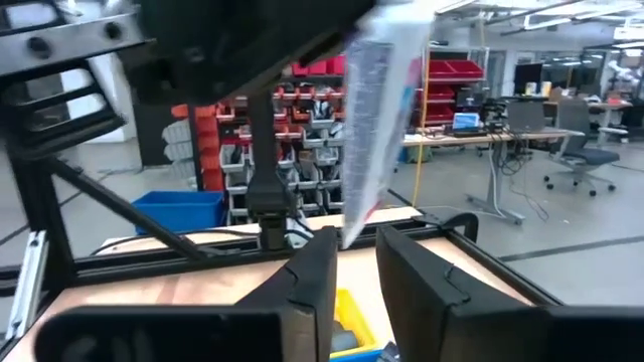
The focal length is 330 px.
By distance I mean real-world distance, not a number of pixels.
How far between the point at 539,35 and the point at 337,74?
4411mm

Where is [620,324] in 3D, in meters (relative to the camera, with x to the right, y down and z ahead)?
(0.031, 0.015, 0.034)

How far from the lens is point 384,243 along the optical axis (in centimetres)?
9.3

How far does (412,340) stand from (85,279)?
0.647m

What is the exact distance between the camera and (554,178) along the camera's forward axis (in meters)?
3.910

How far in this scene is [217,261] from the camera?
59.4 centimetres

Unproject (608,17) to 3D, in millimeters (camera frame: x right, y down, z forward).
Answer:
(4115, -2386, 4671)

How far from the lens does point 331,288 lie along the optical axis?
0.254ft

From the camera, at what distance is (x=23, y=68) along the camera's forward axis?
9.5cm

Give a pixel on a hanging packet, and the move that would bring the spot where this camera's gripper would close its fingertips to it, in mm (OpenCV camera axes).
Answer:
(380,111), offset (7, -40, -10)

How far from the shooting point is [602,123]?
179.61 inches

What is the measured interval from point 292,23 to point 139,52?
0.060 meters

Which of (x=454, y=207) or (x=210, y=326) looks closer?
(x=210, y=326)

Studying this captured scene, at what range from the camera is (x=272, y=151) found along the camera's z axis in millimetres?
553

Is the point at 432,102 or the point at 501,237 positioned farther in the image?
the point at 432,102

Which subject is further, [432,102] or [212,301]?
[432,102]

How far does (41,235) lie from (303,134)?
5.706 ft

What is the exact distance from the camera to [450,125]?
2.741 m
